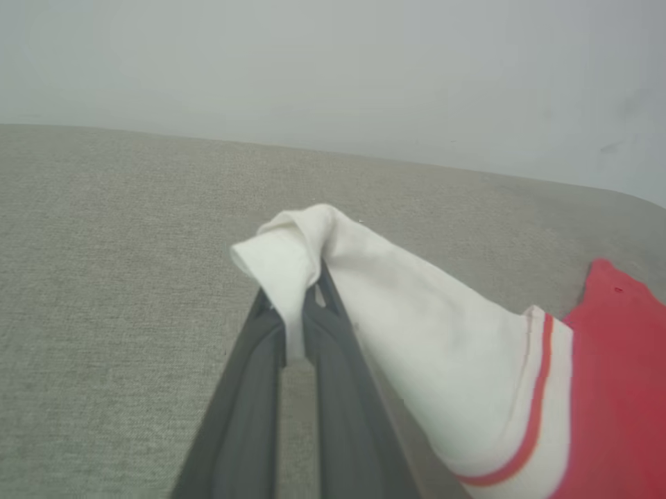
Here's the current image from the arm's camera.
Point (354,45) appears at a camera distance of 21 in.
The scene depth at point (322,70) is 21 in.
Point (317,319) has a depth from the camera of 3 in.
The 3D distance between point (263,164) and point (354,45) comes to 12 in.
Point (27,231) and point (317,319) are 10 in apart.
Point (27,231) lies at roughly 9 in from the camera.
Of point (263,164) and point (214,260), the lower depth value goes to point (214,260).
The z-distance from the camera to point (92,187) is 11 in.
